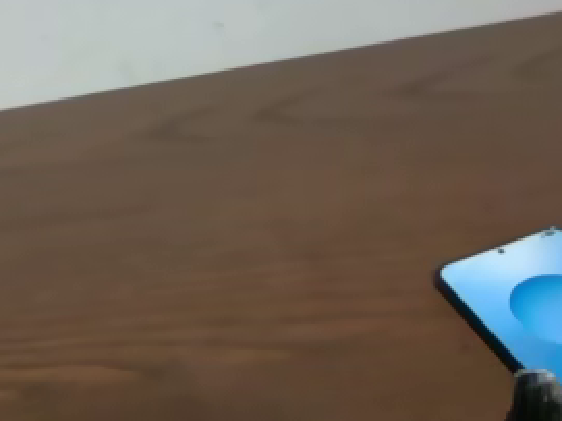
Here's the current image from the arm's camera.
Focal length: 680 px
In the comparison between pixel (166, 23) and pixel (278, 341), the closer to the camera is pixel (278, 341).
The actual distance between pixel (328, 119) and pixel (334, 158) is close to 2 inches.
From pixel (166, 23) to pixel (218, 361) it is 14 inches.
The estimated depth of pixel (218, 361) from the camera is 13 inches.
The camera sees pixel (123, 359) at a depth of 13 inches.
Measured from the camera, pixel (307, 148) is 19 inches away.
